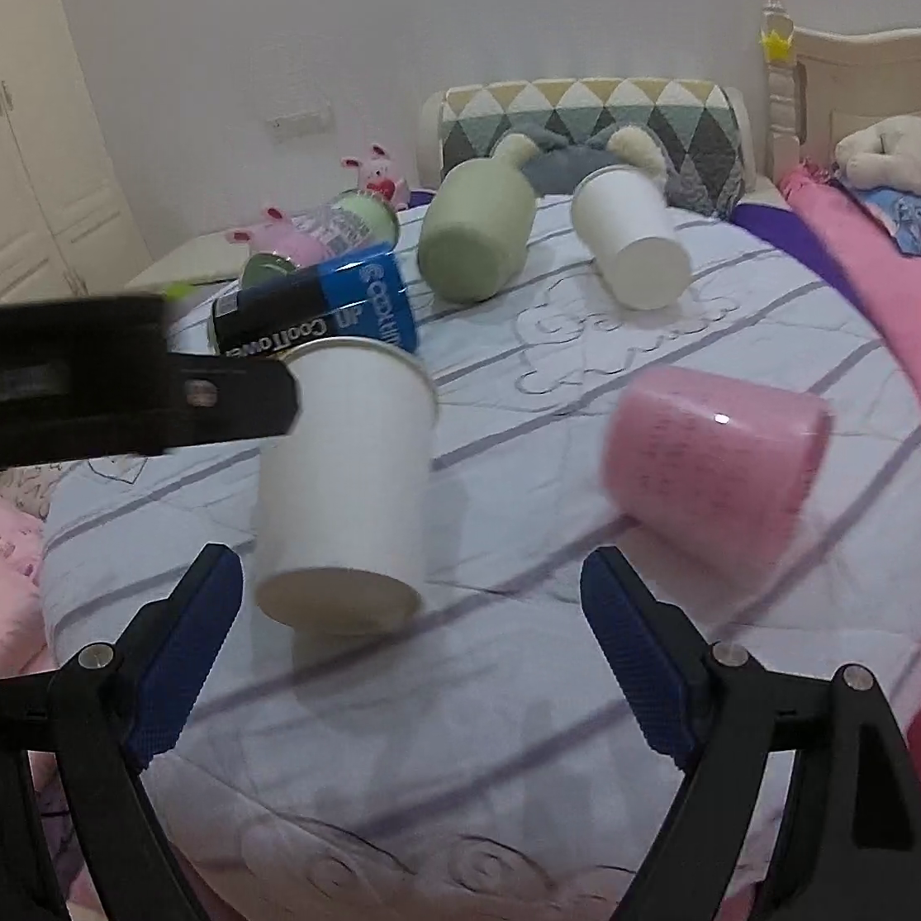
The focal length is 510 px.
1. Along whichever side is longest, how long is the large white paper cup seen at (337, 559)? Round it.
The real-world length of the large white paper cup seen at (337, 559) comes to approximately 10 cm.
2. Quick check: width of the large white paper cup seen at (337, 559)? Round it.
The breadth of the large white paper cup seen at (337, 559) is about 5 cm.
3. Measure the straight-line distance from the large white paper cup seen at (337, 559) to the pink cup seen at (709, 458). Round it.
The distance separating the large white paper cup seen at (337, 559) and the pink cup seen at (709, 458) is roughly 11 cm.
